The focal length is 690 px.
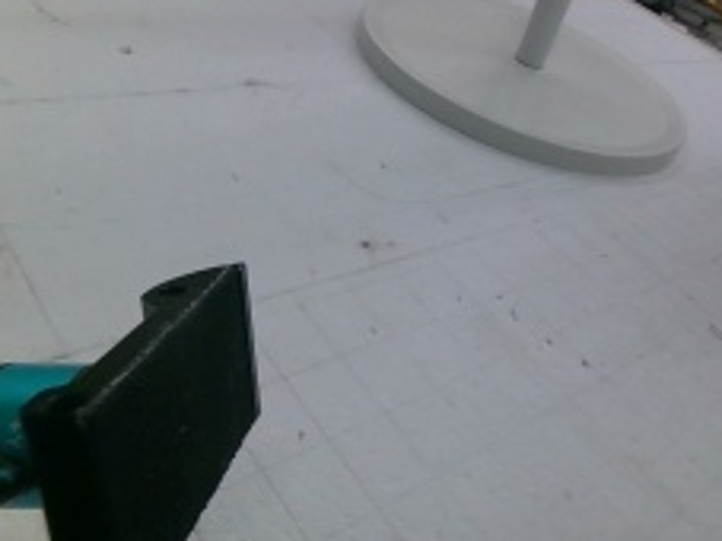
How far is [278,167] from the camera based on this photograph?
285 millimetres

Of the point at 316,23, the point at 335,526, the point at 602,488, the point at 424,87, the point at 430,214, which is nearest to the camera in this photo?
the point at 335,526

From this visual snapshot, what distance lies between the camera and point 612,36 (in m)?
0.55

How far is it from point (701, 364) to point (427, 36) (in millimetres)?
250

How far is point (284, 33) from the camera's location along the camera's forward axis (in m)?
0.39

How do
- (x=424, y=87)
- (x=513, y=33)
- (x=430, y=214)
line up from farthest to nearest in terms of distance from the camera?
(x=513, y=33), (x=424, y=87), (x=430, y=214)

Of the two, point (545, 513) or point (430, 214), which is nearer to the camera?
point (545, 513)

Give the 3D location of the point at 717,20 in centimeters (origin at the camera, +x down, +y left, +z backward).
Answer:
(-124.8, -176.5, -319.9)

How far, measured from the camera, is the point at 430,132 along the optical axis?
1.117 ft

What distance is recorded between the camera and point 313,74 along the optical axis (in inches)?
14.09

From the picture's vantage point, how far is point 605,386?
0.749 ft

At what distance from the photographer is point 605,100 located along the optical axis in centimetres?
40.3

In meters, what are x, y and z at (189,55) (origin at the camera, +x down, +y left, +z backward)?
(-0.101, 0.079, -0.340)

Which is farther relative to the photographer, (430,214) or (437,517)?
(430,214)

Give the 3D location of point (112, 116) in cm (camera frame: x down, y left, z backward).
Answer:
(-6.0, 9.5, -28.6)

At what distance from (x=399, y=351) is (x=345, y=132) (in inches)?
5.31

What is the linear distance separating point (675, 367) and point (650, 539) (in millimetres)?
80

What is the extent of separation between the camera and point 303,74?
13.98 inches

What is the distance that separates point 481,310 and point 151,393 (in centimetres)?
18.1

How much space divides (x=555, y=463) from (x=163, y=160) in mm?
178

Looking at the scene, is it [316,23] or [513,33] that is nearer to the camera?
[316,23]

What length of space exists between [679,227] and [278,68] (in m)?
0.21

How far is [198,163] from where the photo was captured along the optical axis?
27.5 centimetres
